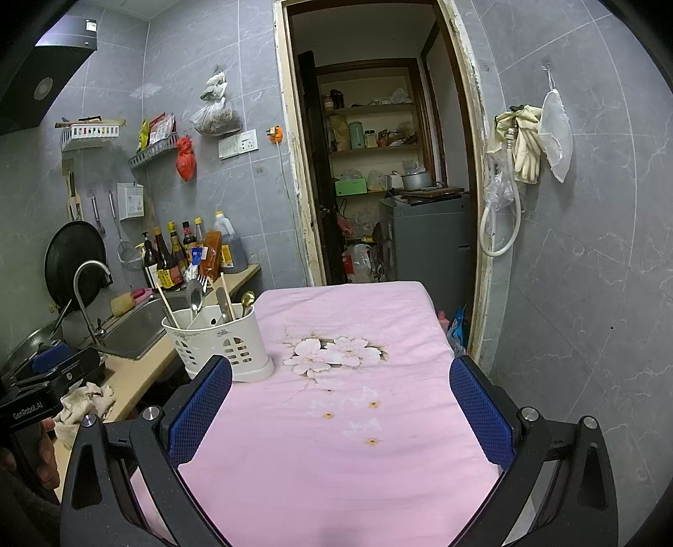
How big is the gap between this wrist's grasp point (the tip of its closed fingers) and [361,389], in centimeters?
27.3

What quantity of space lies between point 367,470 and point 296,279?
0.88m

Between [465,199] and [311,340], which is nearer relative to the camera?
[311,340]

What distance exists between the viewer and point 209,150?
865 mm

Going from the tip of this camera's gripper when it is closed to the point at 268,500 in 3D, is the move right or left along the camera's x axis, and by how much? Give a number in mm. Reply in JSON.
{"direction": "left", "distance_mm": 80}

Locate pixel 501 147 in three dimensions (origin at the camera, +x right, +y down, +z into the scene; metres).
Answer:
(0.548, -0.458, 0.653)

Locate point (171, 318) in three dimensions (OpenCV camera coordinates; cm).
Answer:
(-30.7, 6.4, 40.1)

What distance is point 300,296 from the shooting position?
0.71m

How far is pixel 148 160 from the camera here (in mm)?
822

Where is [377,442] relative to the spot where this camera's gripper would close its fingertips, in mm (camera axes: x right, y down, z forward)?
(48, 162, 149)

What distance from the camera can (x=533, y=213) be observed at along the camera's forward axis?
0.68 m

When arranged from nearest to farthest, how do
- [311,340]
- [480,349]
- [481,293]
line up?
1. [311,340]
2. [481,293]
3. [480,349]

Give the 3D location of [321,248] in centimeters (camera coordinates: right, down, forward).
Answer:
(-7.0, -14.7, 106.3)

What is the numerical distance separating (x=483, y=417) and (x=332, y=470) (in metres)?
0.25

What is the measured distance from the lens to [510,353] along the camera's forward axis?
92.6cm

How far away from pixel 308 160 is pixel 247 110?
0.34 metres

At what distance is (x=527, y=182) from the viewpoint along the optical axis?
0.63m

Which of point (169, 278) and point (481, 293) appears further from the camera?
point (481, 293)

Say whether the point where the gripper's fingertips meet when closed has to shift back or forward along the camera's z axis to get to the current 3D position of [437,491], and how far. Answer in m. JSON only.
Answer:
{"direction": "forward", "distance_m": 0.068}

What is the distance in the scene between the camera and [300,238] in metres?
0.99

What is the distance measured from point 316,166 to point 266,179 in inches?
32.86

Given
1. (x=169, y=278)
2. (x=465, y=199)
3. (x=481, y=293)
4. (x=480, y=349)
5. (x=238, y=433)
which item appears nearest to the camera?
(x=238, y=433)

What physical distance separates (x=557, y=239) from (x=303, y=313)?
777mm

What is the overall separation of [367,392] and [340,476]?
0.14 meters

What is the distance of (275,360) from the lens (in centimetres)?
46.8

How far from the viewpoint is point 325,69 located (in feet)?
5.28

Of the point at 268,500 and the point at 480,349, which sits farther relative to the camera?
the point at 480,349
